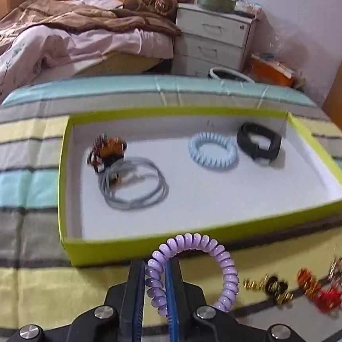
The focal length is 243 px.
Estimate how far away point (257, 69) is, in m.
1.23
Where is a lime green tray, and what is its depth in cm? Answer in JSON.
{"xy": [198, 196], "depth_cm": 21.2}
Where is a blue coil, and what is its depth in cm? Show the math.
Pixel: (212, 151)
Endpoints: (188, 146), (237, 154)
Size in pixels = √((237 − 188)² + (154 − 146)²) = 50 px
Physical size ≈ 5.3 cm
Depth = focal length × physical size ÷ size in pixels = 243 × 5.3 ÷ 50 = 25.8 cm
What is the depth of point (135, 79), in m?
0.36
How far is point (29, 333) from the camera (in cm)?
6.4
